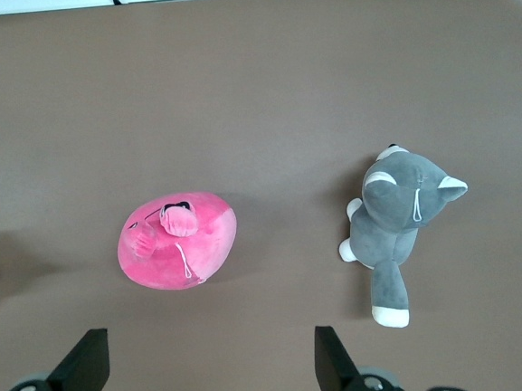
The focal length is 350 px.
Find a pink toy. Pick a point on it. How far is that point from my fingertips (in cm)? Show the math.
Where the fingertips would meet: at (211, 333), depth ≈ 16.4 cm
Pink toy: at (176, 238), depth ≈ 47.2 cm
Ahead = object depth - fingertip depth = 47.2 - 16.4 = 30.8 cm
Right of the fingertips ≈ -6.7 cm
Down from the fingertips ≈ -1.6 cm
Total distance = √(ahead² + right² + down²) = √(30.8² + (-6.7)² + (-1.6)²) = 31.6 cm
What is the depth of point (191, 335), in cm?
63.2
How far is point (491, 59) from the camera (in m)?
0.62
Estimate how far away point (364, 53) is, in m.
0.62
